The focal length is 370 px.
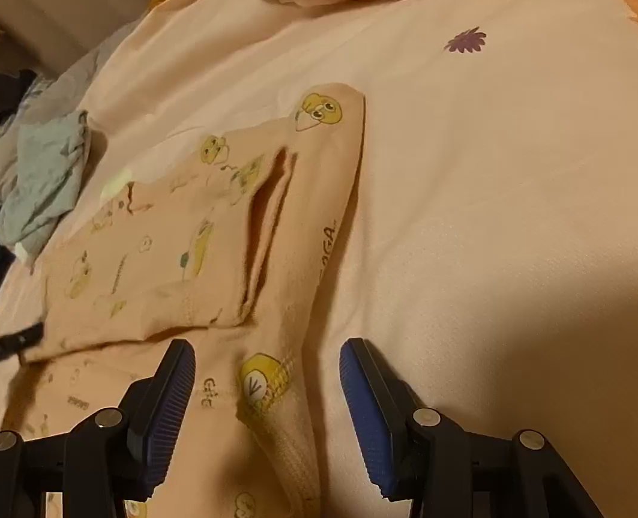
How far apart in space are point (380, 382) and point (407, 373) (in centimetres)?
1.8

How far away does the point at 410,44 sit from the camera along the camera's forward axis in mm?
185

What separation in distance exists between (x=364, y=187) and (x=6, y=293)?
0.683m

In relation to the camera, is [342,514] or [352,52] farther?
[352,52]

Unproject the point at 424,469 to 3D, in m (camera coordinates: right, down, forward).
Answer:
(0.023, 0.043, 0.066)

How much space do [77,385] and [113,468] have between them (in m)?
0.191

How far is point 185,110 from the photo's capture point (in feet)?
1.154

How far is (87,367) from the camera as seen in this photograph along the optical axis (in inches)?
8.03

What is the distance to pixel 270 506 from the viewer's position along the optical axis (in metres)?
0.098

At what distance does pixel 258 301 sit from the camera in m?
0.146

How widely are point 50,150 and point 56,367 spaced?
0.447 meters

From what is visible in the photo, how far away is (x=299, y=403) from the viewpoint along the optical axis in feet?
0.377

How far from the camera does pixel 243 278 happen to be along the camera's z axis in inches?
5.90

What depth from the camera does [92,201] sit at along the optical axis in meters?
0.374

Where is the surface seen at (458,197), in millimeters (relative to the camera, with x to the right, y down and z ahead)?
(51, -22, 126)

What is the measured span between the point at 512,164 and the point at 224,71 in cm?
33.0

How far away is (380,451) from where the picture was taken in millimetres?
73

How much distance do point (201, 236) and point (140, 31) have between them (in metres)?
0.415

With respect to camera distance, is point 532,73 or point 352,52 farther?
point 352,52

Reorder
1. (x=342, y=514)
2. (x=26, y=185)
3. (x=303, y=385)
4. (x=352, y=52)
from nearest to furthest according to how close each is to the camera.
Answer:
(x=342, y=514)
(x=303, y=385)
(x=352, y=52)
(x=26, y=185)

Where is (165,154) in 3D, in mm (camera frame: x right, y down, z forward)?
(-140, -97, 310)

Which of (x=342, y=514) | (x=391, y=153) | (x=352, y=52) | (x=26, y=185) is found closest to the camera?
(x=342, y=514)

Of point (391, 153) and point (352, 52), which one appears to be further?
point (352, 52)
